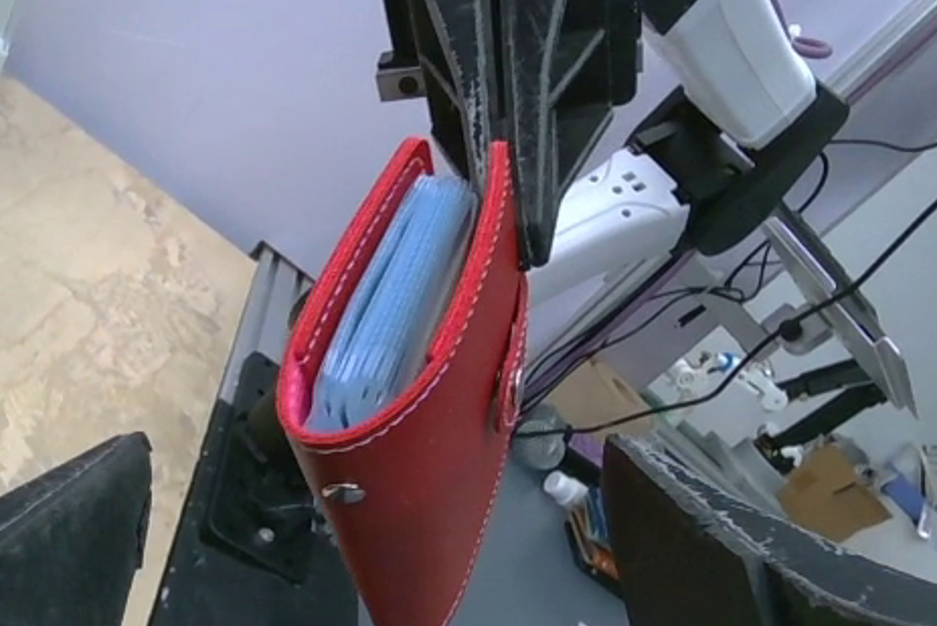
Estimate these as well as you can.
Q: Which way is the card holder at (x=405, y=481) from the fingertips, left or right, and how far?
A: right by 6 millimeters
